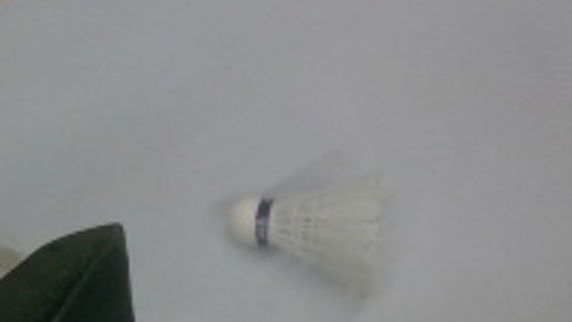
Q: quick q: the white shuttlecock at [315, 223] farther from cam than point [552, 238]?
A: No
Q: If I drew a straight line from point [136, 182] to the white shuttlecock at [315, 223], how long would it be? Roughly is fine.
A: 0.10 metres
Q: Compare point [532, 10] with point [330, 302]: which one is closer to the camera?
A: Point [330, 302]
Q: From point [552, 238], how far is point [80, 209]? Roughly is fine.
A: 0.28 metres
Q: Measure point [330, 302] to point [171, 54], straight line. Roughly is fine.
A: 0.18 metres
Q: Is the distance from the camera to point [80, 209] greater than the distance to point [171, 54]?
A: No
